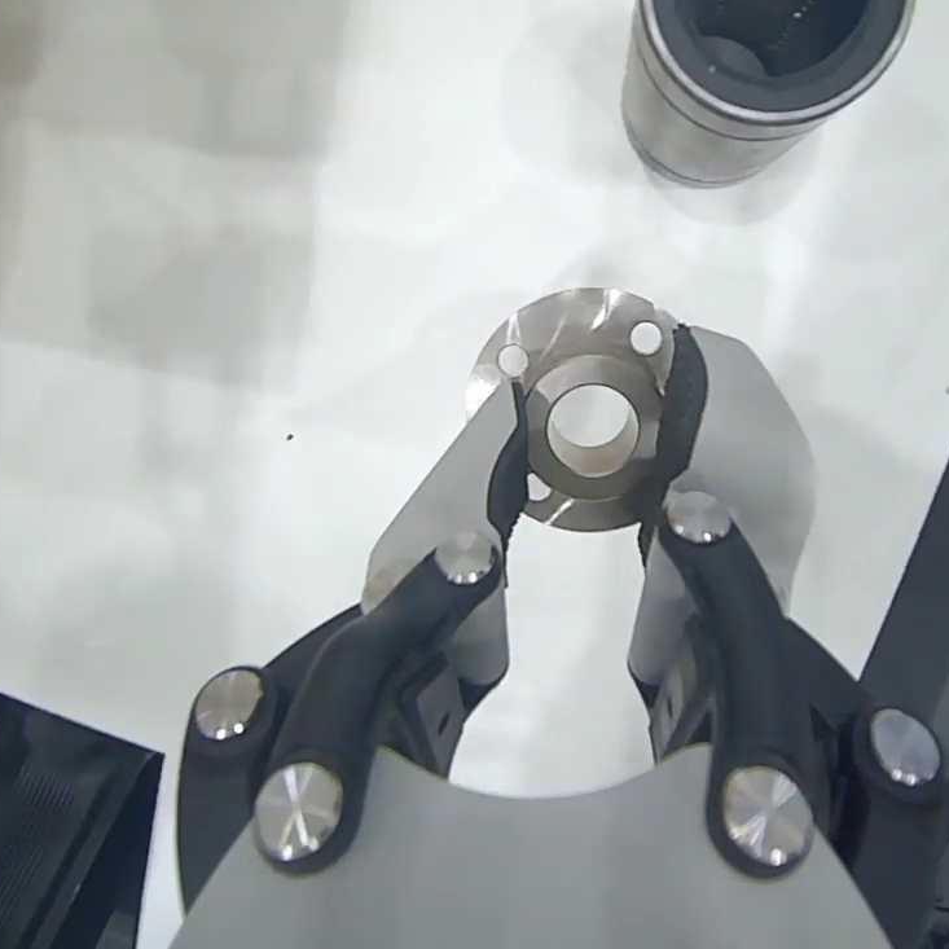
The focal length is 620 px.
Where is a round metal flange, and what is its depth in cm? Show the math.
Location: (584, 337)
Endpoints: (555, 525), (578, 289)
Apparent size = √((578 − 555)² + (525 − 289)²) = 237 px
Real size ≈ 5.0 cm
Distance = focal length × real size / apparent size = 620 × 5.0 / 237 = 13.1 cm
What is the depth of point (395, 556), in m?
0.092
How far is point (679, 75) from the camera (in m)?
0.114
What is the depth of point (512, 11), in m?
0.180
